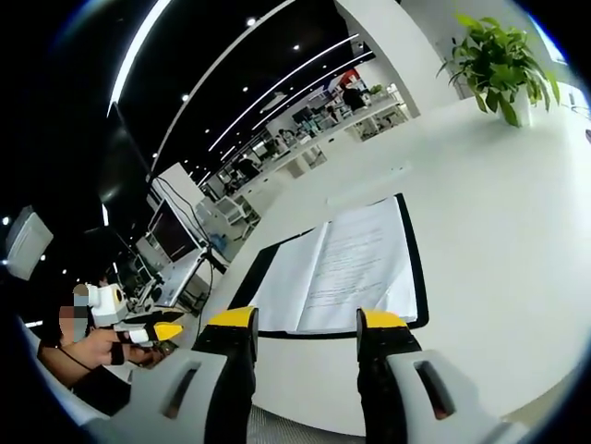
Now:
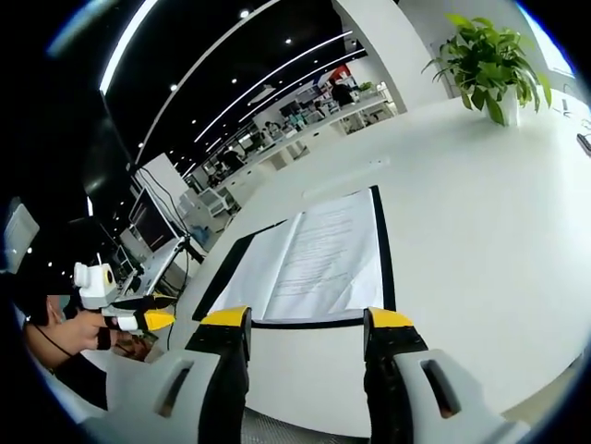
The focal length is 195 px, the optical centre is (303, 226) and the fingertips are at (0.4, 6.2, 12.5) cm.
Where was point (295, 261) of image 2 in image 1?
[327, 271]
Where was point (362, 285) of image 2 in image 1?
[397, 294]
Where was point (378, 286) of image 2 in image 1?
[411, 294]
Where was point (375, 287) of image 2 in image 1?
[409, 295]
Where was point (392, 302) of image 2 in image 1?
[425, 310]
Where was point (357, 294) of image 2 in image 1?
[393, 303]
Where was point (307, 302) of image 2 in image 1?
[343, 313]
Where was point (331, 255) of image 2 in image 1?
[364, 265]
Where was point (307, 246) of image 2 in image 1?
[338, 256]
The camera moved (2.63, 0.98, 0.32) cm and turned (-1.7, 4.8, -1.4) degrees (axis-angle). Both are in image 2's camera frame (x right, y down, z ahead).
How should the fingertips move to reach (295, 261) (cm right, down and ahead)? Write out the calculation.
Match in image 1: (327, 271)
Lens distortion: small
Without the rotation = (327, 271) rotated by (1.7, -4.8, 1.4) degrees = (309, 265)
Disparity in x = 309 - 295 = 14 px
Pixels from centre = 309 - 303 = 6 px
Depth = (focal length × move right - pixels from centre × move ahead) / disparity = (195 × 2.63 - 6 × 0.32) / 14 = (512.85 - 1.92) / 14 = 510.93 / 14 = 36.5 cm
Right of the camera = (x - centre x) × depth / focal length = (295 - 303) × 36.5 / 195 = -1.5 cm
Down from the camera = (y - centre y) × depth / focal length = (261 - 226) × 36.5 / 195 = 6.6 cm
From the fingertips = (right, down, depth) - fingertips = (-1.5, 6.6, 36.5) - (0.4, 6.2, 12.5) = (-1.9, 0.4, 24.0) cm
If I closed now, would that point be between the fingertips? no
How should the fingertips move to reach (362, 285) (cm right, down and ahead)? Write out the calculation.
Match in image 1: (397, 294)
Lens distortion: too large to triangulate
Estimated depth ≈ 23.2 cm
Right of the camera ≈ 7.5 cm
Down from the camera ≈ 7.5 cm
From the fingertips = (right, down, depth) - fingertips = (7.5, 7.5, 23.2) - (0.4, 6.2, 12.5) = (7.1, 1.3, 10.7) cm
If I closed now, would that point be between the fingertips? no
